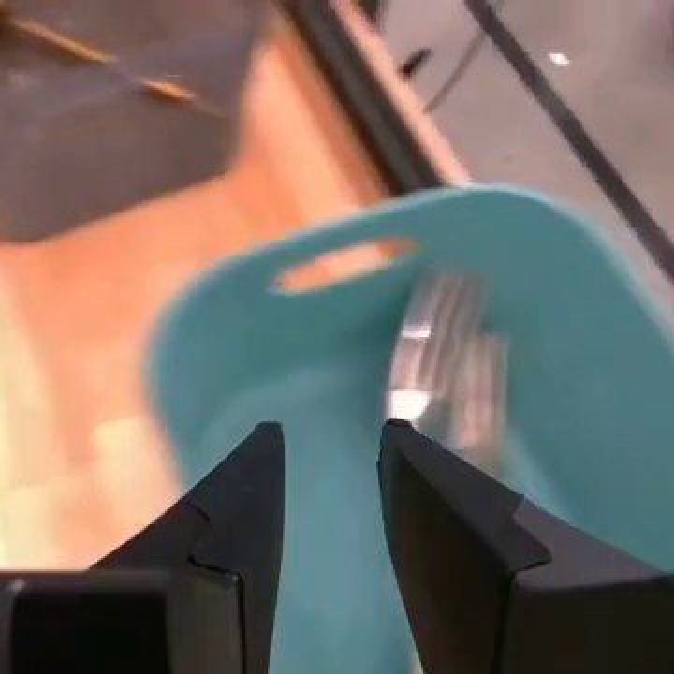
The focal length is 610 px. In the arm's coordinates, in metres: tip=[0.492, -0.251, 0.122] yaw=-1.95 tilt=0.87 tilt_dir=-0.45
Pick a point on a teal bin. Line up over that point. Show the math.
Teal bin: pixel (635, 459)
Going straight down, the gripper lands at: (286, 555)
Offset right in the image ≈ 0.103 m
Offset up in the image ≈ 0.022 m
Image right, in the arm's axes = (cos(yaw), sin(yaw)) = (cos(-1.95), sin(-1.95)) = (-0.370, -0.929)
Image up, in the arm's axes = (-sin(yaw), cos(yaw)) = (0.929, -0.370)
Move = offset right · image right + offset up · image up = 0.103 · (-0.370, -0.929) + 0.022 · (0.929, -0.370) = (-0.018, -0.104) m
Goal = tip + move = (0.492, -0.251) + (-0.018, -0.104) = (0.474, -0.355) m
Length of the move = √((-0.018)² + (-0.104)²) = 0.106 m
Lined up to begin with (within 0.02 m)? 0.106 ≥ 0.02, so no
